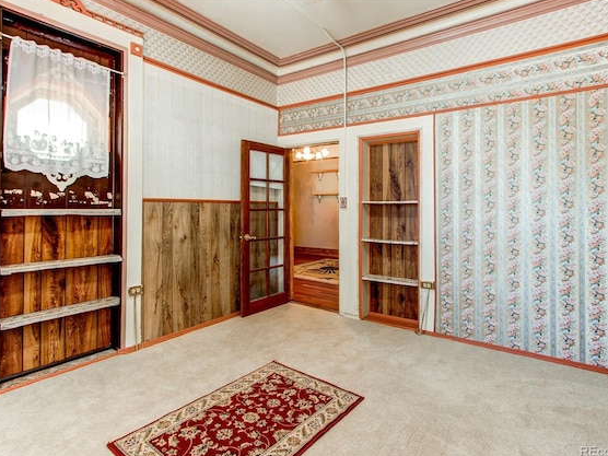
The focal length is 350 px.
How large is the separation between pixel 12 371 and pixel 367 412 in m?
2.57

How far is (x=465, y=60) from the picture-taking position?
3.39 meters

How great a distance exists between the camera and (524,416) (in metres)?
2.17

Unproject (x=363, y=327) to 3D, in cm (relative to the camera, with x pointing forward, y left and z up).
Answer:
(382, -65, -109)

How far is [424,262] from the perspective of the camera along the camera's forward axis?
11.9 feet

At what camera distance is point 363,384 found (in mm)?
2555

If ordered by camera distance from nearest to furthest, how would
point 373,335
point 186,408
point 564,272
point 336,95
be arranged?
point 186,408, point 564,272, point 373,335, point 336,95

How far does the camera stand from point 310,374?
2.70 m

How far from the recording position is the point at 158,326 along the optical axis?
3330mm

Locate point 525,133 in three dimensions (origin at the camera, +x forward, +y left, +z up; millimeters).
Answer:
(3075, -1952, 829)

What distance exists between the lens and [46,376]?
2571 mm

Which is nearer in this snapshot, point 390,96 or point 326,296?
point 390,96

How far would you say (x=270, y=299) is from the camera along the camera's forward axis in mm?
4462

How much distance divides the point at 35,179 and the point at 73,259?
661 millimetres

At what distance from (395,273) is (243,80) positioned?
2958 millimetres

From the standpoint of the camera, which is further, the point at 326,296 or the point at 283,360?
the point at 326,296

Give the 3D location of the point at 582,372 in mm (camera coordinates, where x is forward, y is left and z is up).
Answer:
(2775, -2208, -1146)

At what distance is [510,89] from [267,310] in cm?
350

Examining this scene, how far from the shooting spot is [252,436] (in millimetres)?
1954

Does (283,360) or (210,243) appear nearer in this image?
(283,360)

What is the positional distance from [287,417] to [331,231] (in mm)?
6567

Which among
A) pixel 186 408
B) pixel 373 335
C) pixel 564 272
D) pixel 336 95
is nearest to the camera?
pixel 186 408

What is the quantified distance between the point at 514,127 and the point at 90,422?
392 centimetres
